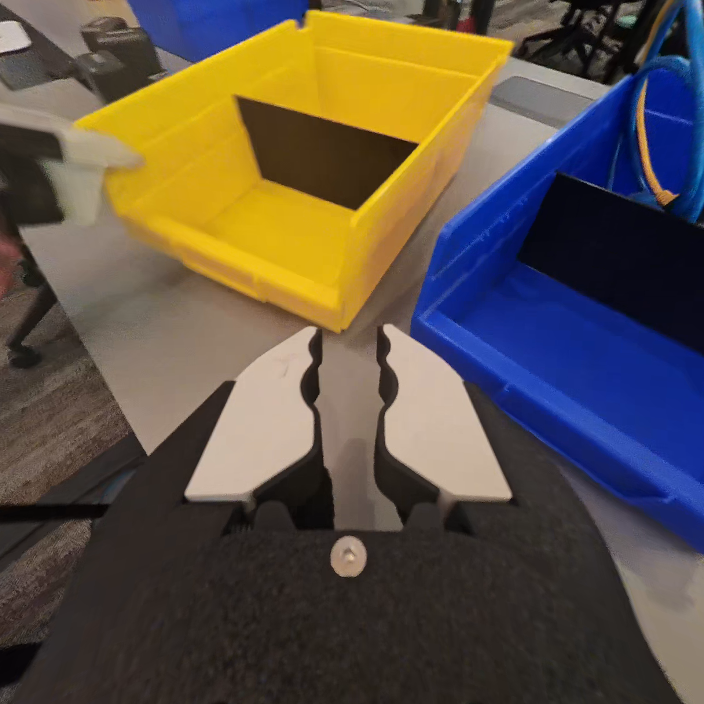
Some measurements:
For the surface at column 389, row 445 versus the surface at column 374, row 199, closer to the camera is the surface at column 389, row 445.
Judging by eye, the surface at column 627, row 124 is 10.1 inches from the camera.
The surface at column 1, row 604 appears at a camera distance of 27.1 inches.
